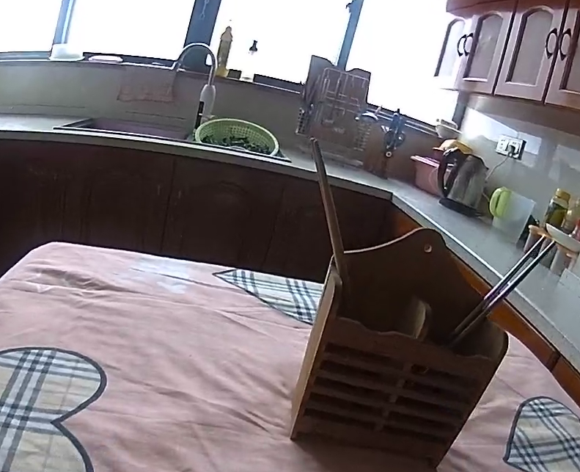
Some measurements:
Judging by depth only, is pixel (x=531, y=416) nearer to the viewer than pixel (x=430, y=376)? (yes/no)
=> no
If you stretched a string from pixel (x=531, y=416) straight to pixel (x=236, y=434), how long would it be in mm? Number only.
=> 328
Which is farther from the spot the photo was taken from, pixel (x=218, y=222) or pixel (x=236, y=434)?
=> pixel (x=218, y=222)
